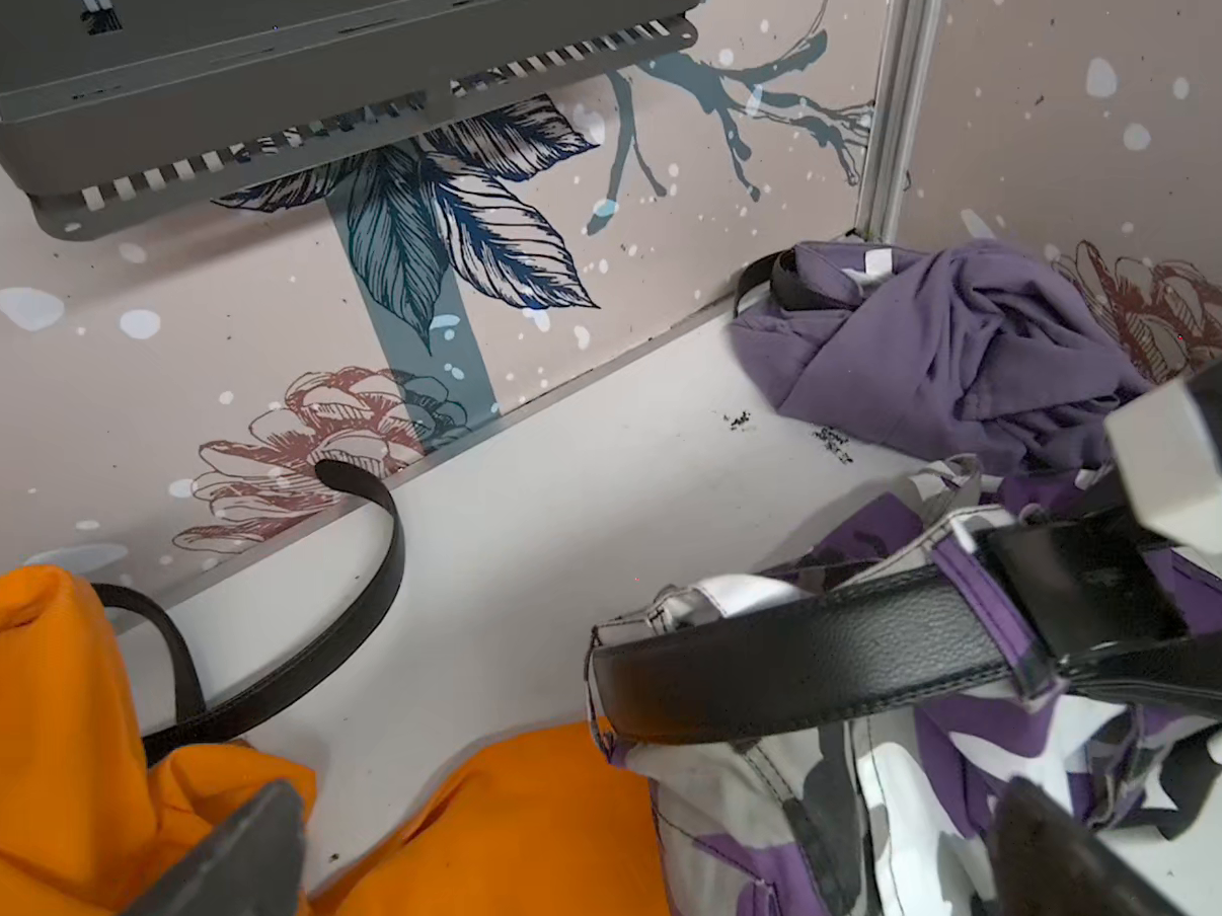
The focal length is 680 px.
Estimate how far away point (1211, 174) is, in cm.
60.3
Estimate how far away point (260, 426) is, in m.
0.592
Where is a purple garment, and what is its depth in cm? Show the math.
Position in the image: (962, 363)
Opposite edges: (909, 453), (975, 242)
Size in the image = √((975 - 909)² + (453 - 242)²) = 221 px
True size ≈ 20.5 cm
Depth = focal length × true size / size in the image = 680 × 20.5 / 221 = 63.1 cm
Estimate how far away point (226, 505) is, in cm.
60.5
